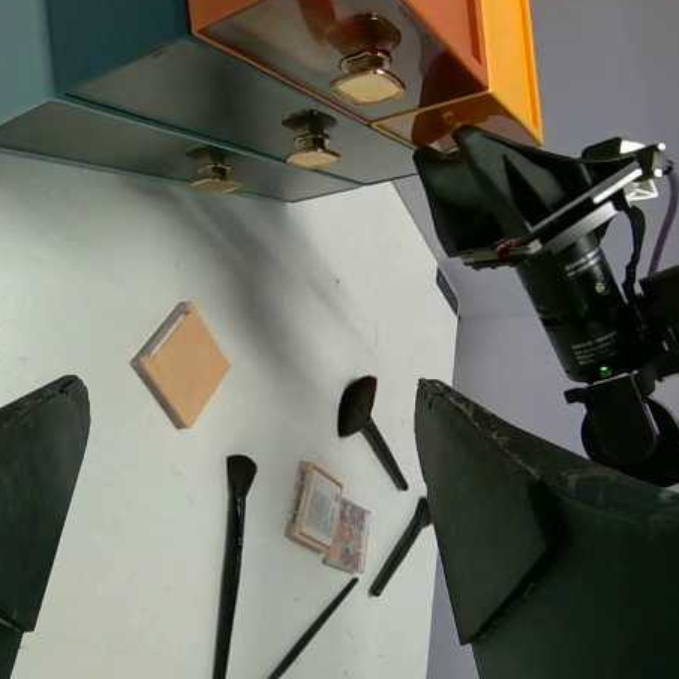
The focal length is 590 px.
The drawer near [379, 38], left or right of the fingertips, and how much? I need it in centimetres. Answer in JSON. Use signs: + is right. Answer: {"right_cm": 4.9}
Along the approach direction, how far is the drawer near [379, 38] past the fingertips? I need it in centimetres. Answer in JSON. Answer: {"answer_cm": 16.1}
